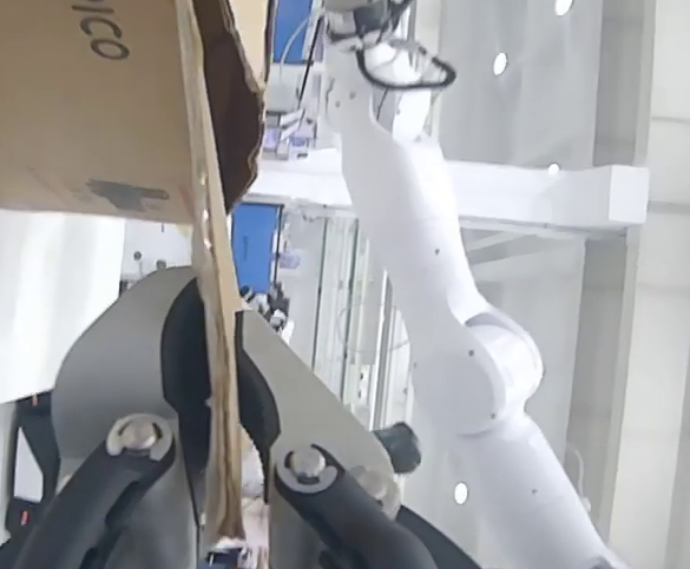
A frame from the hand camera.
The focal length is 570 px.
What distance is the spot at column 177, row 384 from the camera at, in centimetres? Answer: 10.7 centimetres
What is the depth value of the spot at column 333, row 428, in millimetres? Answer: 100 millimetres
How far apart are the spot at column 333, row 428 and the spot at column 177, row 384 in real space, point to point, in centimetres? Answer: 3.2 centimetres
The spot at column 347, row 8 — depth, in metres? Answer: 0.523 metres
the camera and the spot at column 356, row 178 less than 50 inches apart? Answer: yep
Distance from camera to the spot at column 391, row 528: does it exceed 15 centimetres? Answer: nope
